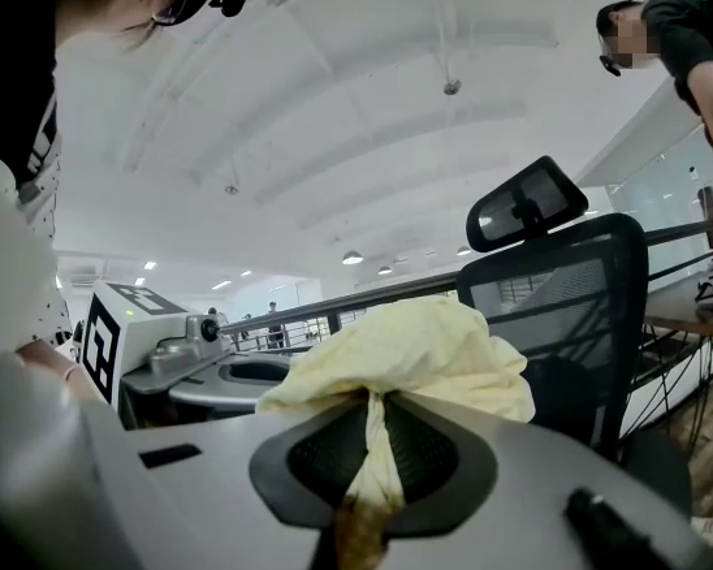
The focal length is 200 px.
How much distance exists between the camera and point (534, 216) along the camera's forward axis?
0.379 meters

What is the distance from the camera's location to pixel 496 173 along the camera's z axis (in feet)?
12.285

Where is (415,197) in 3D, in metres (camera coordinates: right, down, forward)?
(1.468, -2.264, 4.616)

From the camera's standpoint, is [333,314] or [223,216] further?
[223,216]

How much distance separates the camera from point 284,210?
15.017ft

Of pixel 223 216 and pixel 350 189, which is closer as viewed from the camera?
pixel 223 216

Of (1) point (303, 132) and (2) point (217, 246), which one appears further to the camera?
(2) point (217, 246)

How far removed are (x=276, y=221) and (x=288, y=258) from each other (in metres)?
0.972

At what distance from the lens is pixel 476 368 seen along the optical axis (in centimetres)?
10.1

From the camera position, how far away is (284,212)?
4.681 metres

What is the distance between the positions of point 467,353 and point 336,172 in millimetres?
4310

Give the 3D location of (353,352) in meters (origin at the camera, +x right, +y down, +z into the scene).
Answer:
(-0.002, 0.037, 0.104)

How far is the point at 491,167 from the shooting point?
3556 millimetres

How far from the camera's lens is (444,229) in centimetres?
618.6

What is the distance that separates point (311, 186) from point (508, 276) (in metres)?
4.343

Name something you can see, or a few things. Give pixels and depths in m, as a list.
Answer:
- yellow garment (414, 346): 0.102 m

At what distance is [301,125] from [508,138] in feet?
12.558

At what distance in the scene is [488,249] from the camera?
0.527 metres
